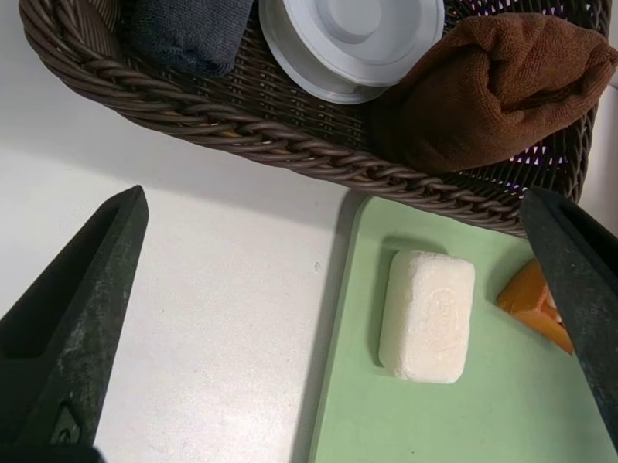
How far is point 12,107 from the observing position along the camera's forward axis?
248 mm

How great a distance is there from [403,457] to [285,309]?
0.140 metres

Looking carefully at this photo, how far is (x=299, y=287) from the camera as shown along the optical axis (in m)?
0.319

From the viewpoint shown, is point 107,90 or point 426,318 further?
point 426,318

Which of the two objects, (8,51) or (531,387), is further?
(531,387)

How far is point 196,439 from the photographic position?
0.945 feet

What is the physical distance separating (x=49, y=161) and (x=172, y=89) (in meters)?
0.112

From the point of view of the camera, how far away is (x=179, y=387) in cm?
28.3

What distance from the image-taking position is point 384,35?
0.977 feet

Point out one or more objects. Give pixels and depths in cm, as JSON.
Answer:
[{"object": "brown basket", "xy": [264, 143], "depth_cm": 20.4}]

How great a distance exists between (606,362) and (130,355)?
23.9 cm

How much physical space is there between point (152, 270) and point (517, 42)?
0.215 m

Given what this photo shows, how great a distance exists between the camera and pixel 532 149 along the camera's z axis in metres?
0.312

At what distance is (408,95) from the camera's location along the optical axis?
11.18 inches

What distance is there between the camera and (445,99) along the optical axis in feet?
0.819

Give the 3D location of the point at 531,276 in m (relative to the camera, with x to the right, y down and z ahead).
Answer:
(0.168, 0.034, 0.385)

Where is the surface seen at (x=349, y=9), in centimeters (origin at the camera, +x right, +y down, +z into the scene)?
(2.4, -13.0, 28.9)

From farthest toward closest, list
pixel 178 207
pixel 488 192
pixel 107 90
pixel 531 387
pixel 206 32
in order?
pixel 531 387 → pixel 488 192 → pixel 178 207 → pixel 206 32 → pixel 107 90
